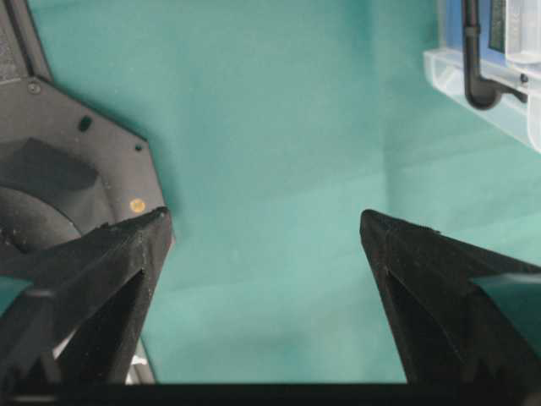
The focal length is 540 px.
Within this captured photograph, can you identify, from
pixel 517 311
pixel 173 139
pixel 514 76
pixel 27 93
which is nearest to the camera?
pixel 517 311

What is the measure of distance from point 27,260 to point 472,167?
1.358 feet

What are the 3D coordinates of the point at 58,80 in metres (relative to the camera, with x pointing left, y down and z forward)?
(0.143, -0.083, 0.379)

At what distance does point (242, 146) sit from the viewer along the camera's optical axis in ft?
1.379

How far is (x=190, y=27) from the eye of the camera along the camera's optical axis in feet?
1.240

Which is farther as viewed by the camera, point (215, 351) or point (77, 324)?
point (215, 351)

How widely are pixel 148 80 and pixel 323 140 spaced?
14.2cm

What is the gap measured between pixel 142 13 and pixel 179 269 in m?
0.208

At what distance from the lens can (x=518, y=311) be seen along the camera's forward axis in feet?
0.295

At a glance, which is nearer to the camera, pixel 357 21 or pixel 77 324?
pixel 77 324

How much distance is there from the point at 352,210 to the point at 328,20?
157mm

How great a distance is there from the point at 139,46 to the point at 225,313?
241 mm

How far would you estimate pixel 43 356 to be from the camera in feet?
0.303

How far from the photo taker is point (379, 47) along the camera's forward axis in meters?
0.402

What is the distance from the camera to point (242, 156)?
1.390 feet

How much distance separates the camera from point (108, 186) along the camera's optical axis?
410 mm

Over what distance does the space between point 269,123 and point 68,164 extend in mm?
154

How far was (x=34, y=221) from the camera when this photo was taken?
1.106 ft

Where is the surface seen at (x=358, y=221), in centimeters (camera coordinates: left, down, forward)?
(-8.3, 1.9, 46.2)

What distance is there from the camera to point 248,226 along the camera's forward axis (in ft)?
1.477

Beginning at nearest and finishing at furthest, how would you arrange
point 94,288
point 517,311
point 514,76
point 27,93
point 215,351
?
1. point 517,311
2. point 94,288
3. point 514,76
4. point 27,93
5. point 215,351

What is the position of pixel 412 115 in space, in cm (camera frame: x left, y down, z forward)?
(-12.0, -6.6, 42.8)

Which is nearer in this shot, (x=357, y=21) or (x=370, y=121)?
(x=357, y=21)
